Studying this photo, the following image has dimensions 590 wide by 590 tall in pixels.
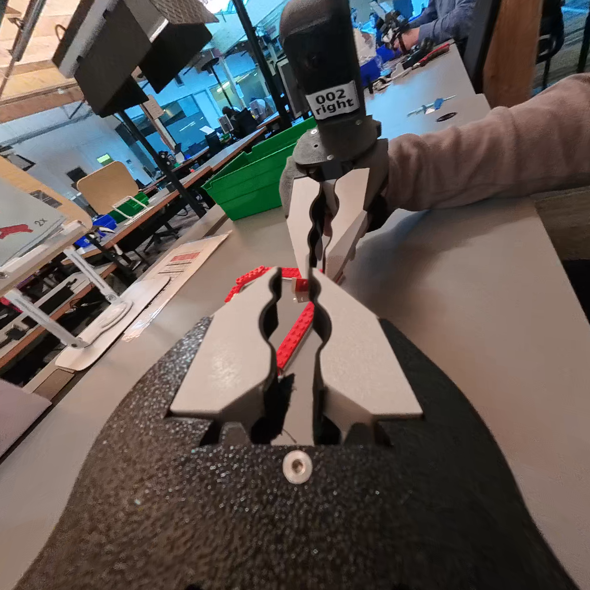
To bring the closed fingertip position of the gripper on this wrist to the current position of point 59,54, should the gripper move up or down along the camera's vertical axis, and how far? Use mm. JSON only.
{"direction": "up", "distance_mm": 464}

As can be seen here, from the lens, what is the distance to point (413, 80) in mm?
973

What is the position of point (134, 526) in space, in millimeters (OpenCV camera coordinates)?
(-27, 39, 42)

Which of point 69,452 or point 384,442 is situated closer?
point 384,442

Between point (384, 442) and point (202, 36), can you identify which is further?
point (202, 36)

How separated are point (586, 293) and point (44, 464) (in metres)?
0.625

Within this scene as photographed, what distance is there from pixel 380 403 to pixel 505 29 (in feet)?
5.782

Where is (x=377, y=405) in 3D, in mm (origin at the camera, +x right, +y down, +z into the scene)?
(22, 29, 65)

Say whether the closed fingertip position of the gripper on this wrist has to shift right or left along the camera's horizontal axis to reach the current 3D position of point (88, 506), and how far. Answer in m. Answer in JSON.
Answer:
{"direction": "left", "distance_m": 0.039}

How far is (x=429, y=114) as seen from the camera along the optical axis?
1.862 ft

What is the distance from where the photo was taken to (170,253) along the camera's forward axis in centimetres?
66.4

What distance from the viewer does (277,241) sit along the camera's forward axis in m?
0.427

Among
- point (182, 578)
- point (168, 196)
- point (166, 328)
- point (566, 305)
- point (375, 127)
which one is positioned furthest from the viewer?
point (168, 196)

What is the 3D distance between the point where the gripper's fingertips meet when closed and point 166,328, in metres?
0.313

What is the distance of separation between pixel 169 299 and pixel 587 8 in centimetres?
485.6

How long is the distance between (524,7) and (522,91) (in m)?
0.306

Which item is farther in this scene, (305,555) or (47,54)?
(47,54)

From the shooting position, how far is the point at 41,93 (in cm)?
480.5

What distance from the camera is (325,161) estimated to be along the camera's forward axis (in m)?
0.206

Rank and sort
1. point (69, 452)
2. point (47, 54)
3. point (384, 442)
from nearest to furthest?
point (384, 442), point (69, 452), point (47, 54)

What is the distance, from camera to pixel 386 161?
0.190 metres

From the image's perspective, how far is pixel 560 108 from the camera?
21.4 centimetres

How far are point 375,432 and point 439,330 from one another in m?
0.155

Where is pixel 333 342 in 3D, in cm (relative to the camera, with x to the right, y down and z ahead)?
(1.3, 1.6, 8.4)

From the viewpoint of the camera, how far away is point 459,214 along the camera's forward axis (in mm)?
271

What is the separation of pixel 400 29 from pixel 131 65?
68.17 inches

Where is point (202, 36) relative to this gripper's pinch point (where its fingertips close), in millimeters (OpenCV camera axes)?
(-218, -591, 429)
